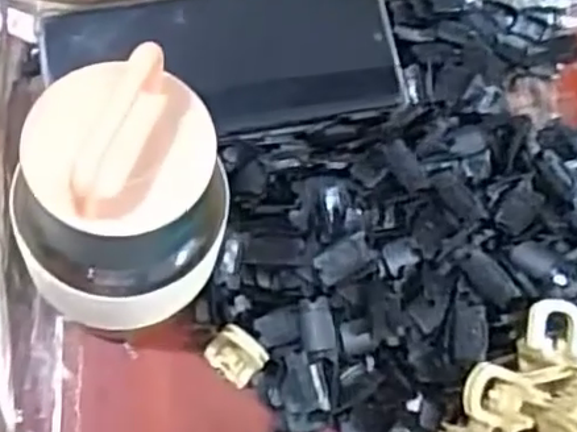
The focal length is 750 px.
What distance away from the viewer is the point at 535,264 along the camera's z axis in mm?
329

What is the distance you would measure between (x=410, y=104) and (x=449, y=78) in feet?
0.098

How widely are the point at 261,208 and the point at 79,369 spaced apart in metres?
0.100

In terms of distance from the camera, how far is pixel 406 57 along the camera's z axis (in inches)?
14.31

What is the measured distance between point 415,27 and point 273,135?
97 millimetres

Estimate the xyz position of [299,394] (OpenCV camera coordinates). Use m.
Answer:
(0.003, 0.069, 0.311)

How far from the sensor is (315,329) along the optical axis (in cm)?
31.2

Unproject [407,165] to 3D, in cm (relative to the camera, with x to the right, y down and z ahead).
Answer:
(5.0, -2.3, 32.7)

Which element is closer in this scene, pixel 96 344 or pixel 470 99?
pixel 96 344

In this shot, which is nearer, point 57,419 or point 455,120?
point 57,419

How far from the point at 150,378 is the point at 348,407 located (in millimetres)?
80

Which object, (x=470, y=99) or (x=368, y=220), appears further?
(x=470, y=99)

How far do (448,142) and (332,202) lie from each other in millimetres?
61

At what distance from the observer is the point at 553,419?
320 mm

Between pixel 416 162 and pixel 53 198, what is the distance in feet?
0.548

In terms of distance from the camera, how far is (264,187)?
32.6 cm

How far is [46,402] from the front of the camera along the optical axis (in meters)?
0.301

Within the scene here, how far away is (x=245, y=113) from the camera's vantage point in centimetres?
34.4

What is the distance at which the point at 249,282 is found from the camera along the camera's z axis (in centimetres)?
31.8

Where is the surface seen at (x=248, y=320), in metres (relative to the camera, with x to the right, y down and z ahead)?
(-0.017, 0.042, 0.314)

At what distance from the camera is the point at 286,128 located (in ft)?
1.120
